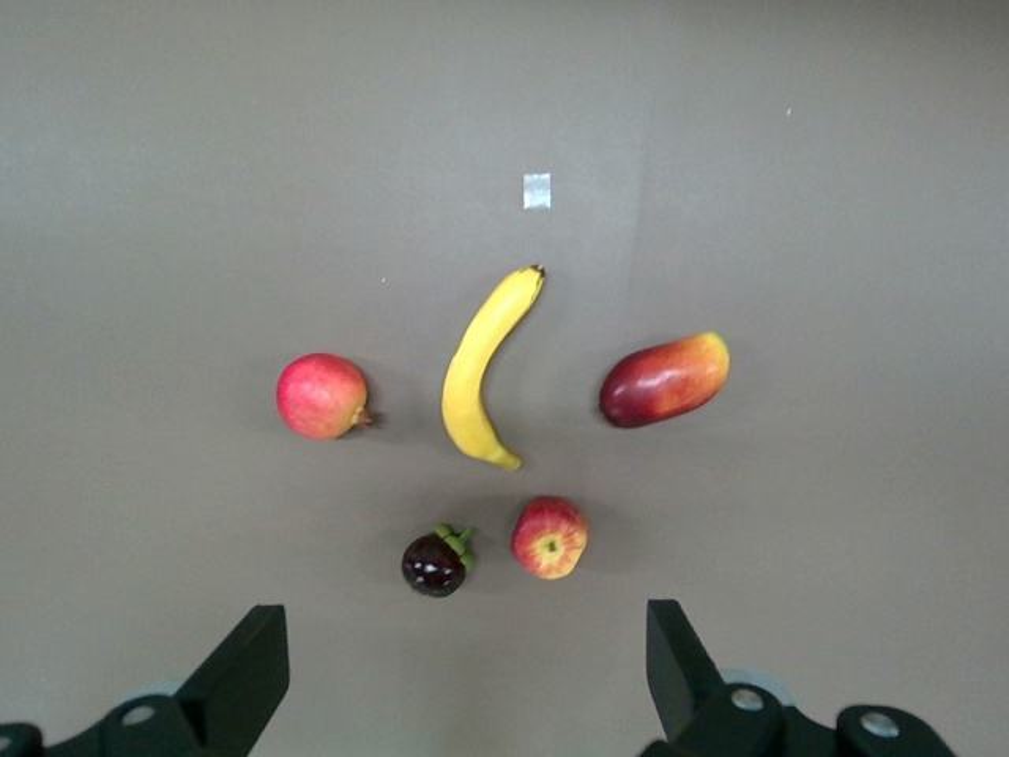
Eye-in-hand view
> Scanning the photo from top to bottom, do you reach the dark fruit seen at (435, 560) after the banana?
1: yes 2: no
1
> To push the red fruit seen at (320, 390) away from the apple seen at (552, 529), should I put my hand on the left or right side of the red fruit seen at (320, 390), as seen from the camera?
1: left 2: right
2
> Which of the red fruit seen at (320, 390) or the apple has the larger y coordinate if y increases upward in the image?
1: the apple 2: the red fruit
2
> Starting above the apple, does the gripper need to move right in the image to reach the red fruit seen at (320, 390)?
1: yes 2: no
2
